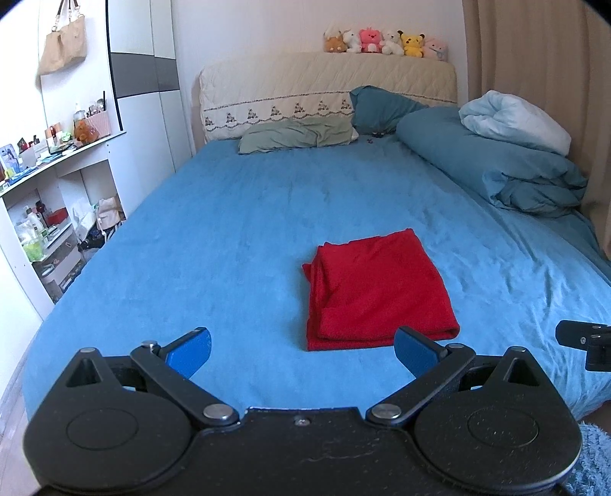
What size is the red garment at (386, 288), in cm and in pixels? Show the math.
Real size ≈ 22.5 cm
Endpoints: (309, 297), (443, 282)
Size in the image = √((443 − 309)² + (297 − 282)²) = 135 px
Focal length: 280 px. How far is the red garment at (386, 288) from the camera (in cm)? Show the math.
Distance from the camera = focal length × real size ÷ size in the image = 280 × 22.5 ÷ 135 = 46.7 cm
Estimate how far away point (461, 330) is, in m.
0.377
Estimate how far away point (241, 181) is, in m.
0.998
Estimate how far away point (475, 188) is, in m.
0.742
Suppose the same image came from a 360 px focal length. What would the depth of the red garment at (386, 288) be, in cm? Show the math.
Distance from the camera = focal length × real size ÷ size in the image = 360 × 22.5 ÷ 135 = 60.0 cm
